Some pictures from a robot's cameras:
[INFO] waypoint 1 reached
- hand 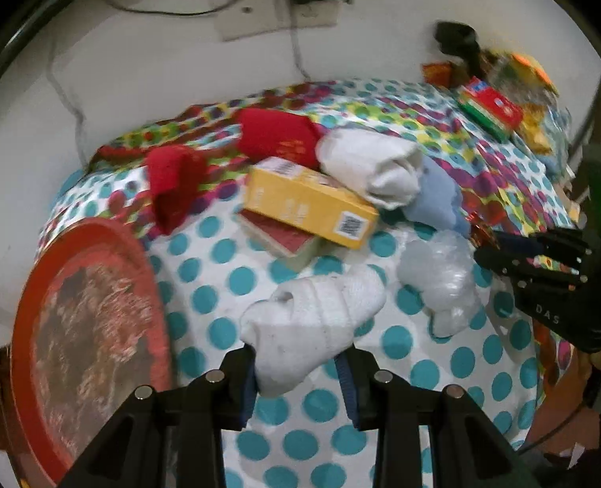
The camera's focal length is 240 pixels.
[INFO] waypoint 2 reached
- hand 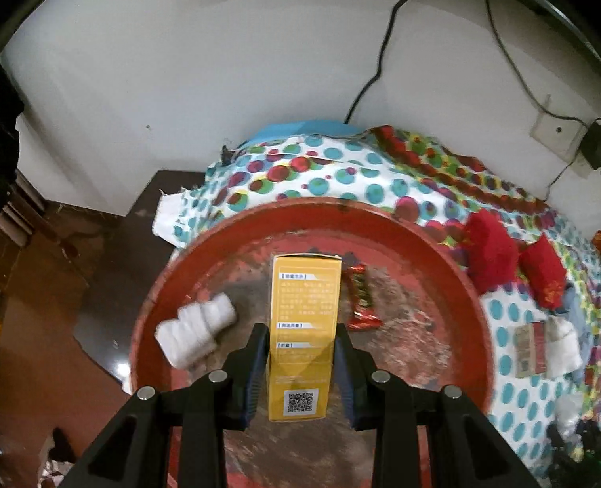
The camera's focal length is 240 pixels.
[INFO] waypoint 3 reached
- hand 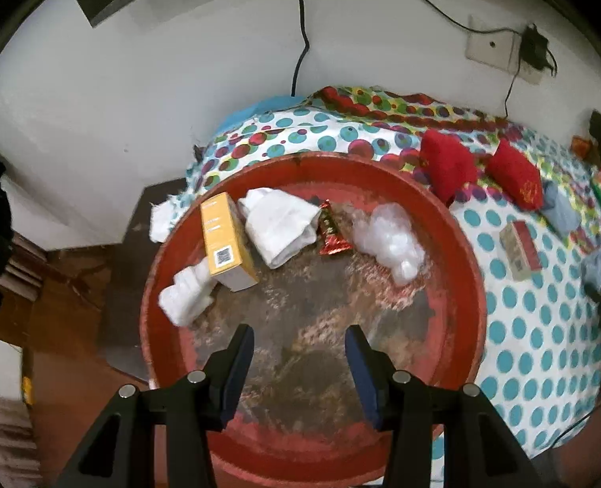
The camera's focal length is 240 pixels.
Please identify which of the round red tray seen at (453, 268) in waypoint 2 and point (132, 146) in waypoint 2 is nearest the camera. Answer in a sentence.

The round red tray seen at (453, 268) in waypoint 2 is the nearer one.

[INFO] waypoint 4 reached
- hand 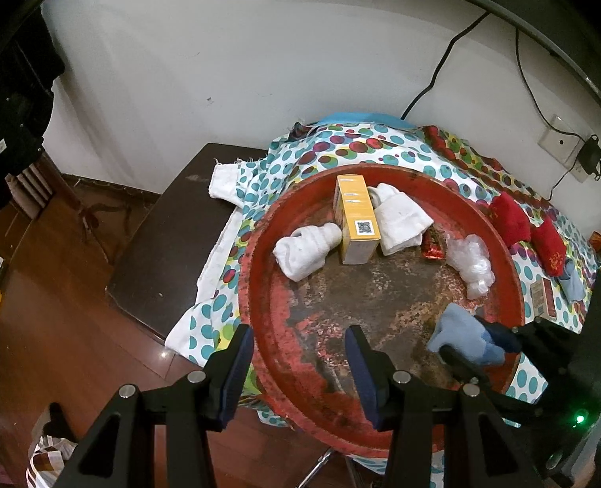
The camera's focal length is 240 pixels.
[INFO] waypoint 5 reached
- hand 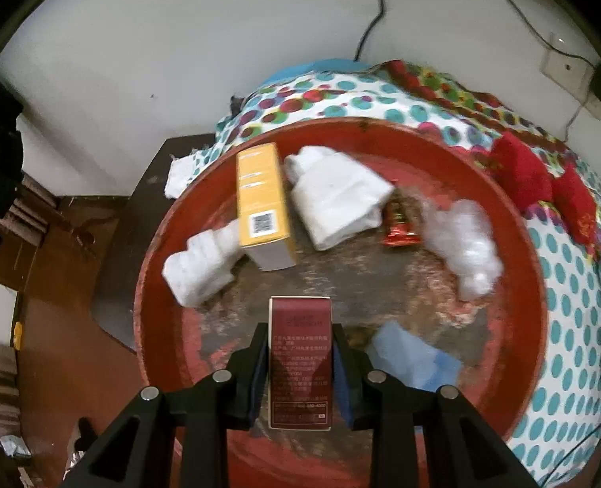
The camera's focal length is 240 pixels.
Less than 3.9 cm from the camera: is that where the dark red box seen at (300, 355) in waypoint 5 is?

no

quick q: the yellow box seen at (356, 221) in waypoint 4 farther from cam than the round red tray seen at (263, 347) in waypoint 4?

yes

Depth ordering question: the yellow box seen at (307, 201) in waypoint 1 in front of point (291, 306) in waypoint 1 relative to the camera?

no

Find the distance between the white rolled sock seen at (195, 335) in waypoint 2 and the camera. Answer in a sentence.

That's 17.0 cm.

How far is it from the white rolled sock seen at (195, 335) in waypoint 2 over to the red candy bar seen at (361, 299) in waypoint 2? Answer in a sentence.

It comes to 14.3 cm.

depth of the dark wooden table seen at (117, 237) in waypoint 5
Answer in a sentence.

The dark wooden table seen at (117, 237) in waypoint 5 sits about 43.0 cm away.

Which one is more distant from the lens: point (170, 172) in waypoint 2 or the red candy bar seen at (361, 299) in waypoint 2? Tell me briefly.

Farther: point (170, 172) in waypoint 2

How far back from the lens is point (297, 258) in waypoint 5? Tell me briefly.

Depth: 18.6 cm.

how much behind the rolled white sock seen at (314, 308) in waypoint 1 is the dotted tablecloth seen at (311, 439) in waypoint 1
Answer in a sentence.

The gap is 2.9 cm.

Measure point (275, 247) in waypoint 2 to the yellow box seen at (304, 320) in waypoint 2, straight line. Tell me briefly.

Around 15.4 cm.

